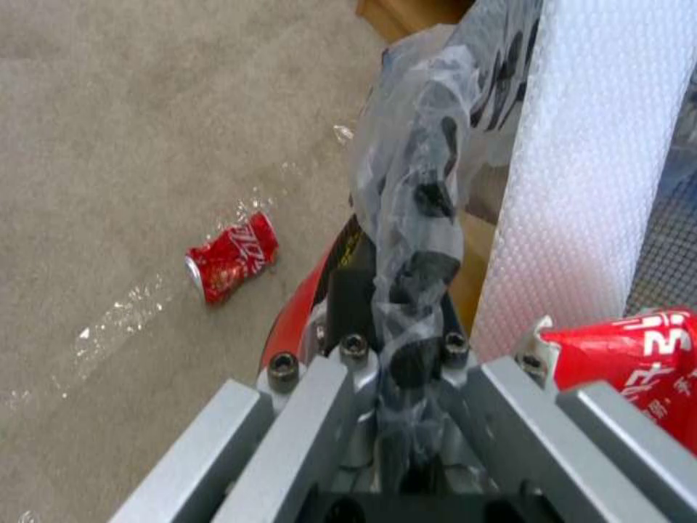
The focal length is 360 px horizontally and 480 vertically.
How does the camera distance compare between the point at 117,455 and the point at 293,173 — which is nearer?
the point at 117,455

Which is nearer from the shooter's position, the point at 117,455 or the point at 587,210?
the point at 587,210

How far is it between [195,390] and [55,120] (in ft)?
1.261

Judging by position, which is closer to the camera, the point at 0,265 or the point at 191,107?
the point at 0,265

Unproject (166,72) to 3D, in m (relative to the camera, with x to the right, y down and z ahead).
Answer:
(-0.324, -0.249, 0.626)

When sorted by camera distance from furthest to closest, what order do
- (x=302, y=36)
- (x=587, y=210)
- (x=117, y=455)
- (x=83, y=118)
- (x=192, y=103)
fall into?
(x=302, y=36)
(x=192, y=103)
(x=83, y=118)
(x=117, y=455)
(x=587, y=210)

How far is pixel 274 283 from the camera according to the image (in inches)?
21.18

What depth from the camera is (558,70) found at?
0.126m

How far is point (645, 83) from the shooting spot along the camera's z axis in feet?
0.428

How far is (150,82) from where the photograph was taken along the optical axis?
23.96 inches

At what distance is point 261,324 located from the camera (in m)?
0.509

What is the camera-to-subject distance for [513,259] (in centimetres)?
14.7

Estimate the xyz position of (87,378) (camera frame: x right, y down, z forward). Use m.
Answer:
(-0.314, 0.107, 0.422)

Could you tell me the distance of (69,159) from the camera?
1.692 ft

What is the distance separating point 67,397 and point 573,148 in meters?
0.519

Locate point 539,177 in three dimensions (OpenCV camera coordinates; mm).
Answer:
(75, -24, 140)

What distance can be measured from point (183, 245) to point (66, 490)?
25.3 centimetres

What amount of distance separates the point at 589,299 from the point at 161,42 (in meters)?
0.737

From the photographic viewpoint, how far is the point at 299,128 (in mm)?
664

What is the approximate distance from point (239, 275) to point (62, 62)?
40.9cm

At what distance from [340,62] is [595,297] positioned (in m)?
0.707

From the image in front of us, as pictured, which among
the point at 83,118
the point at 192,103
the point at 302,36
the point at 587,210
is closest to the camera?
the point at 587,210

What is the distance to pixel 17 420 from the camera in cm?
38.9
